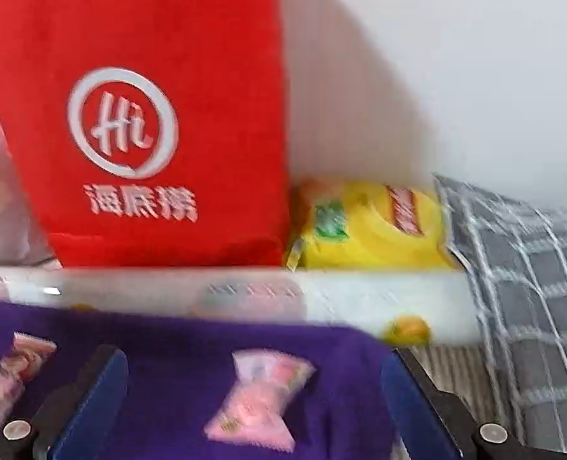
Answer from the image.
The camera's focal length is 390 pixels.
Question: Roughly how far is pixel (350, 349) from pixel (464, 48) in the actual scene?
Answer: 27 cm

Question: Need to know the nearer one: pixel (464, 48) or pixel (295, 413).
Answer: pixel (295, 413)

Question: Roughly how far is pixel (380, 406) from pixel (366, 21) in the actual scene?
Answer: 29 cm

